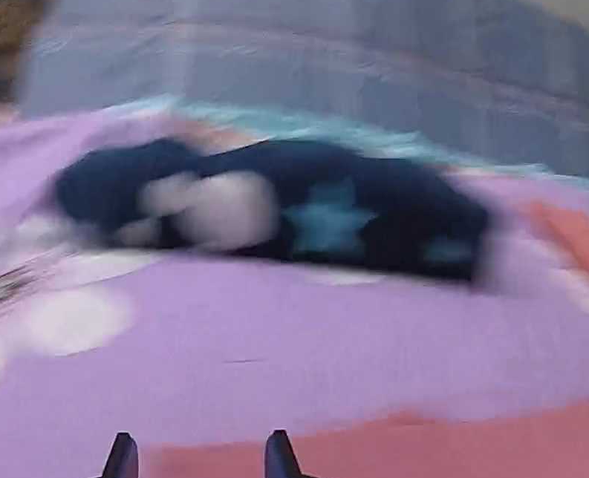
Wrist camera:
1. dist pixel [458, 206] to pixel [227, 94]? I need it in centimetres. Return JSON.
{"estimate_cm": 54.5}
2. please estimate depth for pixel [391, 404]
I need it in centimetres. Return JSON.
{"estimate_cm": 22.5}
3. Which object has the greater depth, pixel [343, 471] or pixel [558, 329]? Return JSON.
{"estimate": "pixel [558, 329]"}
4. What distance is pixel [458, 206] from the camera at? I need it in centimetres. Return JSON.
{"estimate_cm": 33.5}
5. Please determine how far apart pixel [541, 41] and pixel [391, 404] are. I need it in centimetres. Return JSON.
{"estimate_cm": 117.0}
6. Give me the depth of pixel [275, 372]. I need it in centimetres. Return JSON.
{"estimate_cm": 23.5}
7. Judging from the image, how far is pixel [343, 471] from pixel [558, 329]? I need it in centimetres. Return JSON.
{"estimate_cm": 22.5}
